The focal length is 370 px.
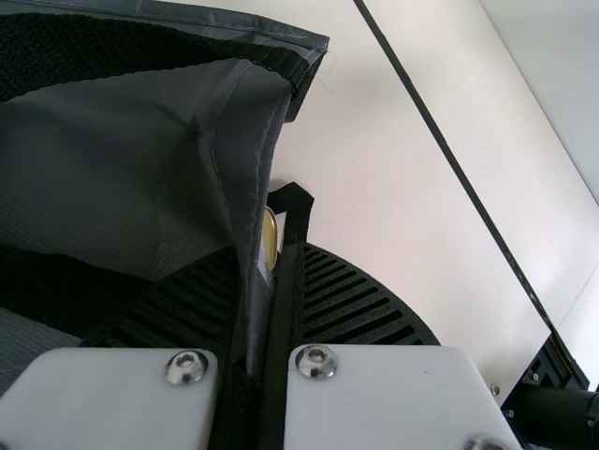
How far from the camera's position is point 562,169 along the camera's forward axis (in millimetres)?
603

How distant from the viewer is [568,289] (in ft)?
1.745

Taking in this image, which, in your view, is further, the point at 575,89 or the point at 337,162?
the point at 575,89

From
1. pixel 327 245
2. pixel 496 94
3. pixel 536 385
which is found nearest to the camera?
pixel 327 245

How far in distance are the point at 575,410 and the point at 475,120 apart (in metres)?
0.365

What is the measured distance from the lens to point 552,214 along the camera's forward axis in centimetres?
55.5

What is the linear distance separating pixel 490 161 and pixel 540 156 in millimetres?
140

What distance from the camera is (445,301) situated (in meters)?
0.403

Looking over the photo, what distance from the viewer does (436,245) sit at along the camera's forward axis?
414 mm

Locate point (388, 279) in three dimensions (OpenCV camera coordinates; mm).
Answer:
(91, 61, 370)

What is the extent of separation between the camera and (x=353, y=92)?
0.408 meters

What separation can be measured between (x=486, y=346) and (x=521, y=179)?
0.862ft

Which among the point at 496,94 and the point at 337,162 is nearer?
the point at 337,162

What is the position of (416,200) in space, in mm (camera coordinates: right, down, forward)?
(133, -22, 415)

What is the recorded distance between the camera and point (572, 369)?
0.491 m

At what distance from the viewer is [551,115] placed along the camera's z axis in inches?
24.44

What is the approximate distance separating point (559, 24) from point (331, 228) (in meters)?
0.522
